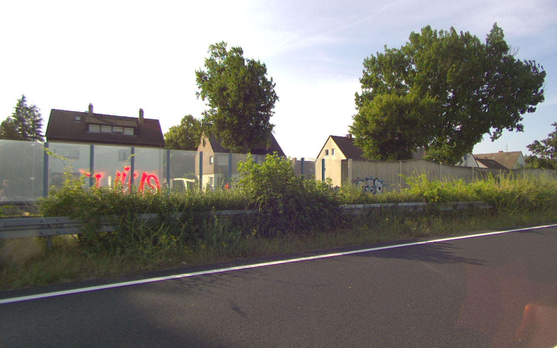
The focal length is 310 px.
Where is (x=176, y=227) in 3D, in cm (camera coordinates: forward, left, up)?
(641, 207, -105)

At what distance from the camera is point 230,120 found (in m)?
26.0

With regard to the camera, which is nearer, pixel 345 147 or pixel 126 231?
pixel 126 231

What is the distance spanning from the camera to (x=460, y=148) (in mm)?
37655

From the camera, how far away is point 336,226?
8.16 meters

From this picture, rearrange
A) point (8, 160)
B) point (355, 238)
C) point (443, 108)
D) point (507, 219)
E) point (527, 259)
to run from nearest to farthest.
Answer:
point (527, 259) < point (355, 238) < point (507, 219) < point (8, 160) < point (443, 108)

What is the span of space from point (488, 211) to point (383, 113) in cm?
2121

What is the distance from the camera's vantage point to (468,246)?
677 centimetres

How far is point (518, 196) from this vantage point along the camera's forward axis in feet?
44.6

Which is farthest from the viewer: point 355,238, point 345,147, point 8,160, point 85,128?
point 345,147

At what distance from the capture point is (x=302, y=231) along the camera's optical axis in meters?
7.68

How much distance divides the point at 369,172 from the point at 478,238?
18956mm

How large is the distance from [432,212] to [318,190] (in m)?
4.94

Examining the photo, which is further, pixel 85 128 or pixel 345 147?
pixel 345 147

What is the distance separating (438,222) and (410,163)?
2118 cm

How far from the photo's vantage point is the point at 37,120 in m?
31.5

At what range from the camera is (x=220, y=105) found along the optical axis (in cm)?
2520

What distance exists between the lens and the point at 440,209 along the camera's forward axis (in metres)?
10.5

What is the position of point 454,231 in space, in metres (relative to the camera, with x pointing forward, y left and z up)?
(8.59, -4.89, -1.53)

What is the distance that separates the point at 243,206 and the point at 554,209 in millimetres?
13830

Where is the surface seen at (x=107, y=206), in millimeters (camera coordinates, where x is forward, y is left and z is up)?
(5757, 3118, -577)

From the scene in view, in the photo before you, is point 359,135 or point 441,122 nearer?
point 359,135

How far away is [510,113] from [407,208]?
108 ft
